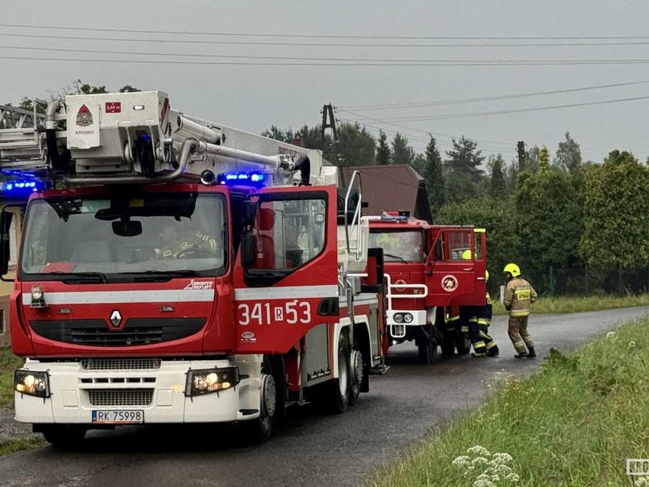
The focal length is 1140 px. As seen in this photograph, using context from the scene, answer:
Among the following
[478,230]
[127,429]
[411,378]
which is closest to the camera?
[127,429]

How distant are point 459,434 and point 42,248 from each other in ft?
13.8

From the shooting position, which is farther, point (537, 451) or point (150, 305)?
point (150, 305)

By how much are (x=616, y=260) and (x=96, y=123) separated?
36.5 m

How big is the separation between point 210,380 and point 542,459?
136 inches

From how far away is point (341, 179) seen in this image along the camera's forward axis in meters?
17.8

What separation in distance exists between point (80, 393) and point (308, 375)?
2.69 meters

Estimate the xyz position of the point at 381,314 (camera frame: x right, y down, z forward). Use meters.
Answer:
(0.78, 0.97, 15.58)

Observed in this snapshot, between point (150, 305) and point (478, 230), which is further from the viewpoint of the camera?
point (478, 230)

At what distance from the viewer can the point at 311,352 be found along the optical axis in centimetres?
1207

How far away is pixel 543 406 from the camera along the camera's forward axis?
10390mm

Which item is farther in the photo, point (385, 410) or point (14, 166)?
point (385, 410)

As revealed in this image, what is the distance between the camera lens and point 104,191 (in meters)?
10.5

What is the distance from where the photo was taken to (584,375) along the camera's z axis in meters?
13.0

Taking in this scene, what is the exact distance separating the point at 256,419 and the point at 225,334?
0.98 meters

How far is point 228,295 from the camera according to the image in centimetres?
1036

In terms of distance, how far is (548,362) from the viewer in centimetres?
1486

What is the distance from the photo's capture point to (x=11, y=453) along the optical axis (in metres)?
10.7

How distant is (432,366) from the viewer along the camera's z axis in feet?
64.8

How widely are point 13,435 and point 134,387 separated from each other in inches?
93.2

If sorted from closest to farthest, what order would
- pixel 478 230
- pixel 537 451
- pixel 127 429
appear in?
pixel 537 451 → pixel 127 429 → pixel 478 230

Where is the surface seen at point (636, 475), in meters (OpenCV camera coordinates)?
(1.85, 1.38, 6.80)

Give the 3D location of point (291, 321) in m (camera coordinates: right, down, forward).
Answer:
(-0.32, 0.75, 10.83)
